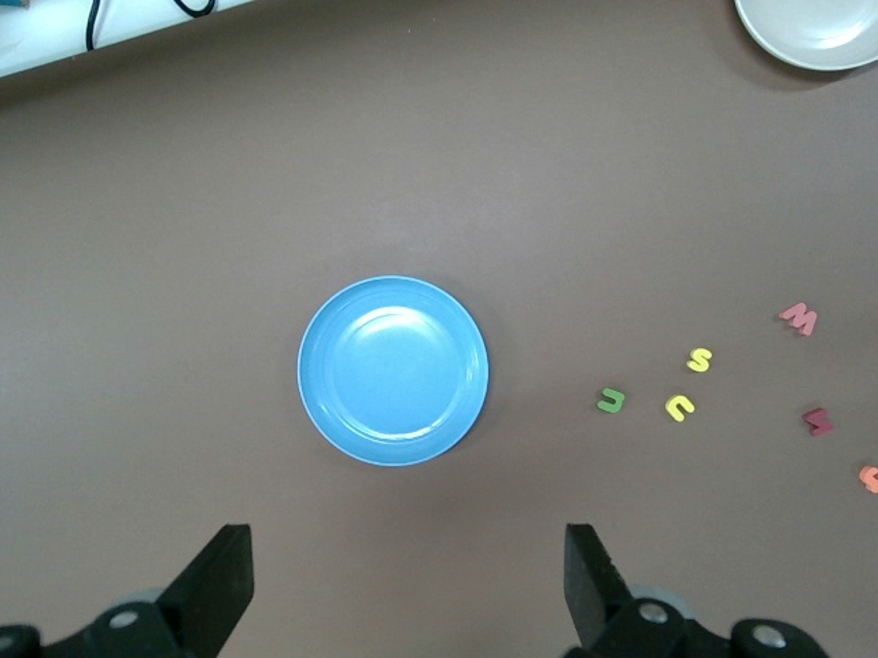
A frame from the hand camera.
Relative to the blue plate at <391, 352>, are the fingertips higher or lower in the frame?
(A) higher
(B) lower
B
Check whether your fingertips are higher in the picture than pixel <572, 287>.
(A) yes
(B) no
B
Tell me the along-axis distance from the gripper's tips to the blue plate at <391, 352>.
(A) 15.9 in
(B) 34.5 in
A
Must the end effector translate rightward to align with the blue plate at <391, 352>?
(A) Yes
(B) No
B
